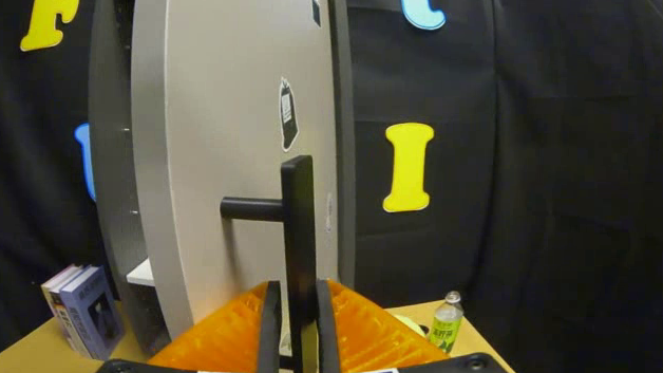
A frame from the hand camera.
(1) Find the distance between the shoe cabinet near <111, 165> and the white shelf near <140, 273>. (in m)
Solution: 0.223 m
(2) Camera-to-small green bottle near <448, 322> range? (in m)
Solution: 0.632 m
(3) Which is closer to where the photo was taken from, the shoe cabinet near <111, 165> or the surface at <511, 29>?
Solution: the shoe cabinet near <111, 165>
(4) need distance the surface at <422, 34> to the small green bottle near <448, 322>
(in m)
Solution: 0.933 m
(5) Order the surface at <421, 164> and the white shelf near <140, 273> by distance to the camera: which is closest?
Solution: the white shelf near <140, 273>
